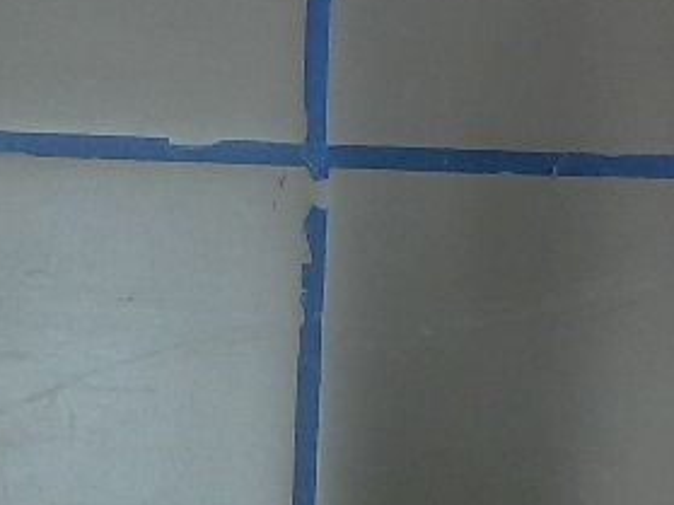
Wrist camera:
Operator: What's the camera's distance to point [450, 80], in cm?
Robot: roughly 47.6 centimeters
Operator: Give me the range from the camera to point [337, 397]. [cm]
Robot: roughly 48.6 centimeters
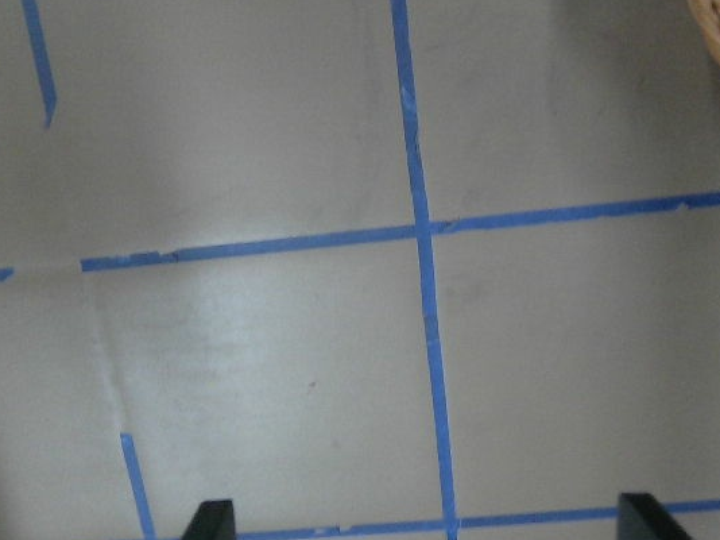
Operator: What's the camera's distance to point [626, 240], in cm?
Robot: roughly 43.0 centimeters
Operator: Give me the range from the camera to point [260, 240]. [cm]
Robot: roughly 44.8 centimeters
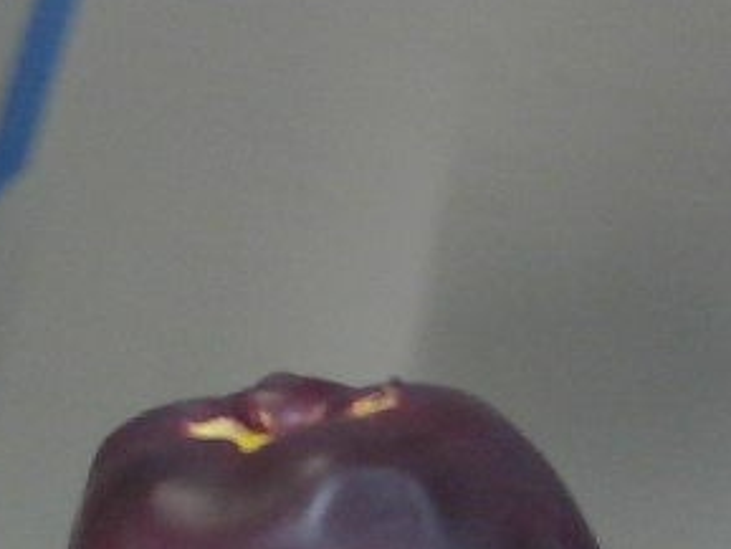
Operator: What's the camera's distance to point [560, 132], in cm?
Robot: roughly 27.4 centimeters
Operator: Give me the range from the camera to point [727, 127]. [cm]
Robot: roughly 27.7 centimeters
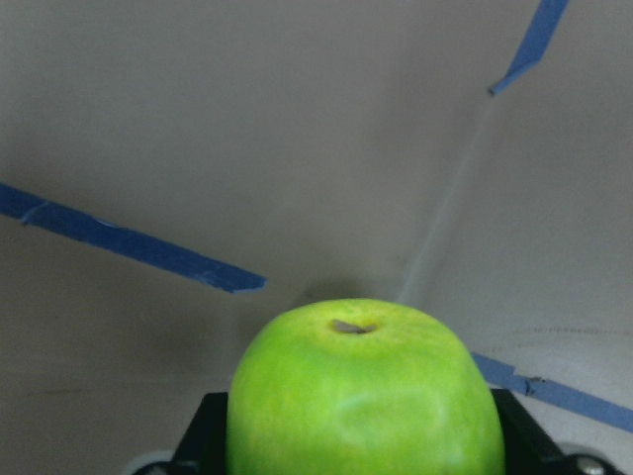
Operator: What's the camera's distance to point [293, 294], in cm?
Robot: roughly 17.3 centimeters
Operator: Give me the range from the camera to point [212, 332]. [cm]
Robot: roughly 17.1 centimeters
